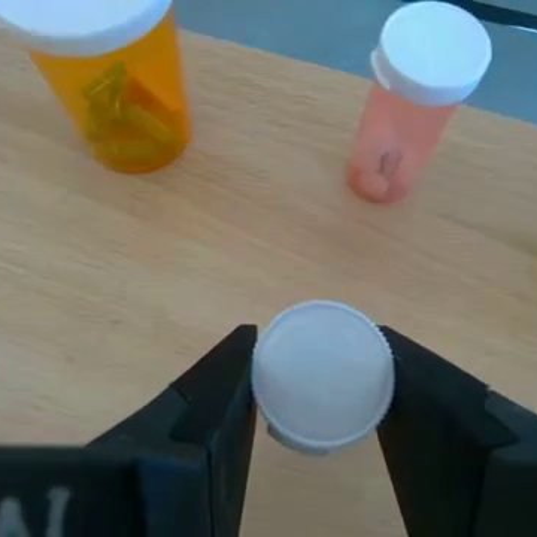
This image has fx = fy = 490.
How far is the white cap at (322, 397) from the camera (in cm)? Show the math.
Actual size ≈ 2.7 cm
Edge pixels: (322, 302), (322, 454)
Size in the image = 454 − 302 = 152 px
Distance from the camera = focal length × actual size / size in the image = 490 × 2.7 / 152 = 8.7 cm
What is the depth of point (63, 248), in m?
0.157
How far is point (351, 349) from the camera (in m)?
0.090
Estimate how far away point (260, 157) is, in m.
0.169
